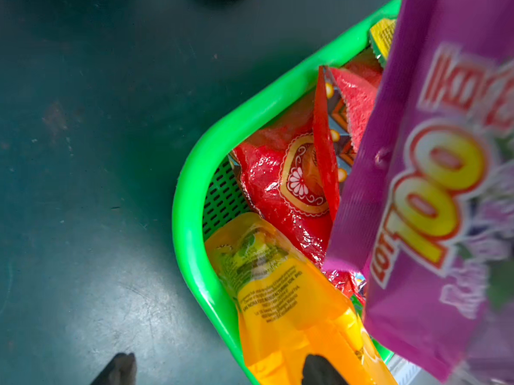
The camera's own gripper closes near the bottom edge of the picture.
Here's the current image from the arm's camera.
[request] Project the fingertip-to-green basket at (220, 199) vector onto the approach axis: how long is it?
A: 11.6 inches B: 5.7 inches
[reply] B
[request] to reach the yellow bag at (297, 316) do the jaws go right?
A: No B: Yes
[reply] B
[request] Along the approach axis only, how far from the fingertips to the yellow bag?
A: 7.6 inches B: 3.7 inches C: 1.8 inches
[reply] C
